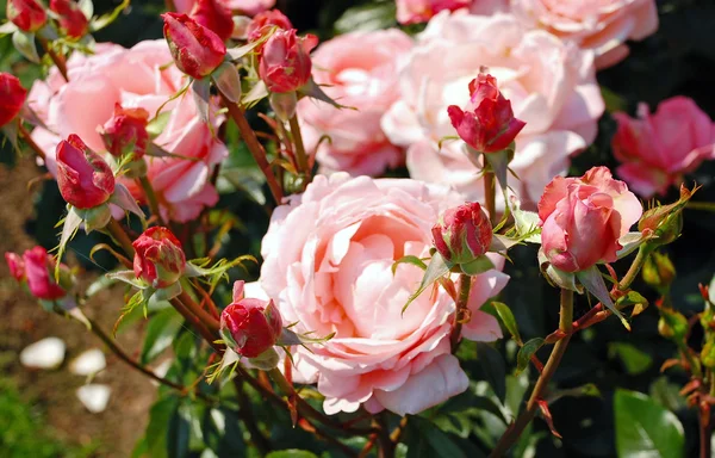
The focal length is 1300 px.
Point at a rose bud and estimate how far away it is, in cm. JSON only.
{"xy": [585, 218], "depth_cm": 44.7}
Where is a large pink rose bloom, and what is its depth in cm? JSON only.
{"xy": [367, 292], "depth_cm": 54.3}
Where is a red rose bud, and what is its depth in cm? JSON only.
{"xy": [485, 117], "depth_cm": 50.7}
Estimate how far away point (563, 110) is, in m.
0.673
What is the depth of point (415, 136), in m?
0.663
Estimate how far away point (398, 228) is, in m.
0.556
